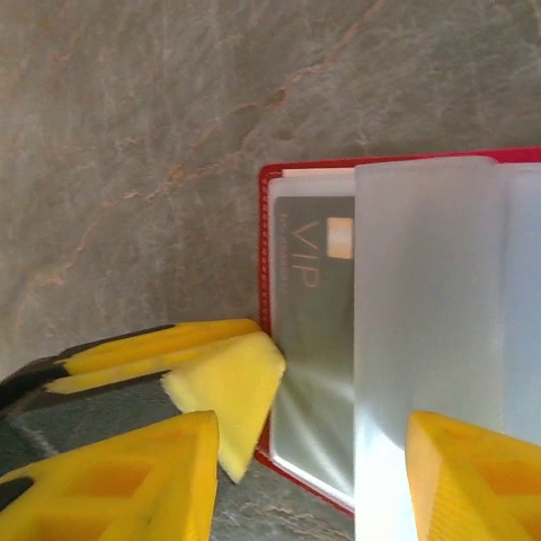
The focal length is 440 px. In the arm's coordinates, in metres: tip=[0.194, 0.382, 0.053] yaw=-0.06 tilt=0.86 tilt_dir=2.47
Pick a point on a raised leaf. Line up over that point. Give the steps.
Raised leaf: at (432, 282)
Spot straight below the gripper: (370, 409)
Error right in the picture ~ 0.016 m
Error up in the picture ~ 0.032 m
Picture right, in the arm's axes = (cos(yaw), sin(yaw)) = (cos(-0.06), sin(-0.06)) = (0.998, -0.060)
Picture up, in the arm's axes = (-sin(yaw), cos(yaw)) = (0.060, 0.998)
Move = error right * picture right + error up * picture up = 0.016 * (0.998, -0.060) + 0.032 * (0.060, 0.998) = (0.018, 0.031) m
Goal = tip + move = (0.194, 0.382) + (0.018, 0.031) = (0.212, 0.413) m
Distance to move = sqrt(0.018**2 + 0.031**2) = 0.036 m
Lined up before moving (within 0.02 m)? 0.036 >= 0.02, so no
